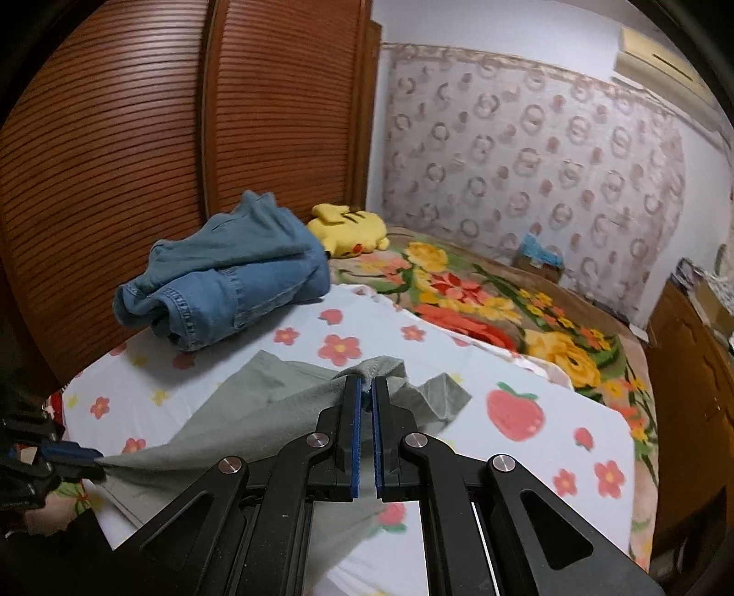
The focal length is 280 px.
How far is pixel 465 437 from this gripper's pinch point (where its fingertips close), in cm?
13.3

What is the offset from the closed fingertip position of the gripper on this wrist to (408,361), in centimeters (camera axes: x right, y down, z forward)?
(4.3, 0.4, 15.5)

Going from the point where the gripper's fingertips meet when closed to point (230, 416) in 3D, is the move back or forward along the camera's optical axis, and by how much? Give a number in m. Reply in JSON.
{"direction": "forward", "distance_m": 0.083}

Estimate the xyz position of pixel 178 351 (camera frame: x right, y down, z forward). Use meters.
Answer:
(-0.201, 0.034, 0.268)

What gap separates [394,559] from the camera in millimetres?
143

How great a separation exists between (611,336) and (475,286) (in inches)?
27.05

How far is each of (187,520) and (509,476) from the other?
0.269 feet

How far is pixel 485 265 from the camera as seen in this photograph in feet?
3.57

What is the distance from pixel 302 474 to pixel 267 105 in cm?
119.4

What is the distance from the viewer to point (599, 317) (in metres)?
0.90

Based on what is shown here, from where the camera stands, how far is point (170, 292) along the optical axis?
0.575 feet

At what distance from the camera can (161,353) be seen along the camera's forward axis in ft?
0.86

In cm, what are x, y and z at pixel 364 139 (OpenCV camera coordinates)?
(0.7, -93.1, 128.7)

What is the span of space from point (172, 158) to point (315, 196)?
724 mm

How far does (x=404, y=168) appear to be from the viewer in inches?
68.84

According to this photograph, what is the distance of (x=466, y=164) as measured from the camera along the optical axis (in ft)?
4.96

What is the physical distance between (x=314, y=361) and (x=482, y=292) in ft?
2.58

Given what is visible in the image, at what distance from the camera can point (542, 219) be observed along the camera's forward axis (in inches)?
55.37

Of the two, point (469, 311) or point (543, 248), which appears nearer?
point (469, 311)

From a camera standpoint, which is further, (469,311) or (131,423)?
(469,311)

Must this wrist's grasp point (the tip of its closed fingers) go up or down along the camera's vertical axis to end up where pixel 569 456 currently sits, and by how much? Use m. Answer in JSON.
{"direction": "down", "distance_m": 0.086}

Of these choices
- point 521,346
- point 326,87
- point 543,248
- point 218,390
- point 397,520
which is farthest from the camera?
point 543,248

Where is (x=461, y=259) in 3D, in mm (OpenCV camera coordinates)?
(391, -243, 1094)

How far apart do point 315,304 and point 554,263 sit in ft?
5.14

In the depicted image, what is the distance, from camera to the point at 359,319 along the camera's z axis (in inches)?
13.13

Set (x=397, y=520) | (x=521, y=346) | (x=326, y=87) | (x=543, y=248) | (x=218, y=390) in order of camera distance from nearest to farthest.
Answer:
(x=397, y=520) → (x=218, y=390) → (x=521, y=346) → (x=326, y=87) → (x=543, y=248)

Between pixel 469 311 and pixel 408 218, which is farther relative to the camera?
pixel 408 218
